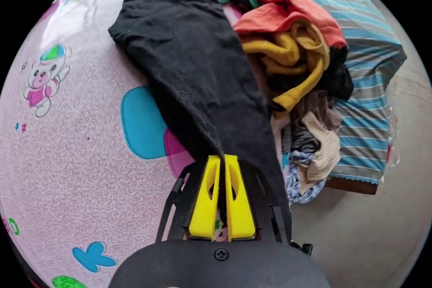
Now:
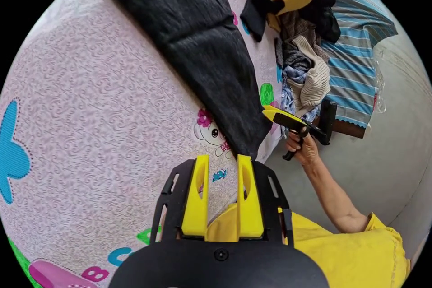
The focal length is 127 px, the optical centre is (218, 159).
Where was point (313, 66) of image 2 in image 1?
[319, 148]
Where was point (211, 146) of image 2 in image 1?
hidden
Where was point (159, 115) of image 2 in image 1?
hidden
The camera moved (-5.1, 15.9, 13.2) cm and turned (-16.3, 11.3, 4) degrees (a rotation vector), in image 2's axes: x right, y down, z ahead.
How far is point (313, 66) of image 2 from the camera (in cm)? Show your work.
Match in image 1: (319, 148)
Lens distortion: too large to triangulate
Depth ≈ 33.0 cm
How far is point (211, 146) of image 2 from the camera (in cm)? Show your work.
Match in image 1: hidden, so can't triangulate
Depth ≈ 19.2 cm
